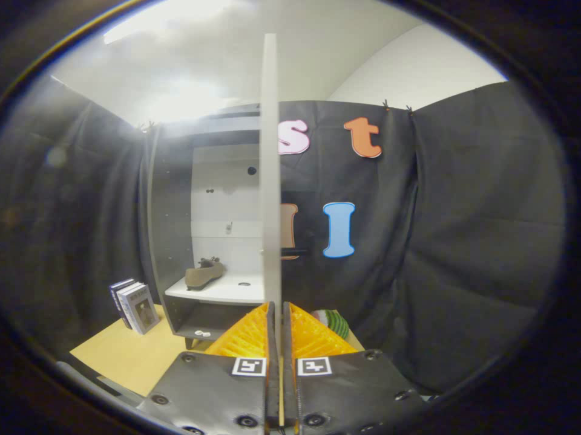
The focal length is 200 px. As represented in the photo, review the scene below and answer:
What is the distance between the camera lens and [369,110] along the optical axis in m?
0.904

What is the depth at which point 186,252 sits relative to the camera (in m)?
0.696

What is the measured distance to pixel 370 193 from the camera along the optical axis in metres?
0.938

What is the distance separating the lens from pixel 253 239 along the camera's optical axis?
0.784 meters

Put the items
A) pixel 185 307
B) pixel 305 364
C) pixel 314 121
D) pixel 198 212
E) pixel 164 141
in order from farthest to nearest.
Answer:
pixel 314 121 > pixel 198 212 > pixel 185 307 > pixel 164 141 > pixel 305 364

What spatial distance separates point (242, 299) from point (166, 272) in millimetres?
275

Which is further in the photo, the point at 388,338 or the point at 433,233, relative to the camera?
the point at 388,338

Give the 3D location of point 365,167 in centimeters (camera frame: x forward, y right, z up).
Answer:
(92.6, 38.2, 29.5)

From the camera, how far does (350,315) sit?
3.275ft

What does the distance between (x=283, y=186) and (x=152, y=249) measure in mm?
656

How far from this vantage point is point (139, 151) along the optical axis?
0.951m

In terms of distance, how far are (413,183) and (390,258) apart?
480mm

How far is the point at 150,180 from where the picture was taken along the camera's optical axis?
46.0cm

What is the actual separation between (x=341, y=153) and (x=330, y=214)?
0.363 metres

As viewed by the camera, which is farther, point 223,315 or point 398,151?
point 398,151

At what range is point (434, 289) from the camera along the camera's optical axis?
2.388 feet

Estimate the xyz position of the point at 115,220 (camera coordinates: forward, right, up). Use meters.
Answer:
(0.803, -0.990, -0.003)

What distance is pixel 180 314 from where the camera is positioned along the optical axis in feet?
1.865

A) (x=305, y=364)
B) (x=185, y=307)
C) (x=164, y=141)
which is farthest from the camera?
(x=185, y=307)

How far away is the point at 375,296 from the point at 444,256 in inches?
19.42

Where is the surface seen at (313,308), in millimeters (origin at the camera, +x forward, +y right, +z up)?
(993, 135, -579)

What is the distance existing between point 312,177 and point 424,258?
29.51 inches

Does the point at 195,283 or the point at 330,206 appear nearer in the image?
the point at 195,283
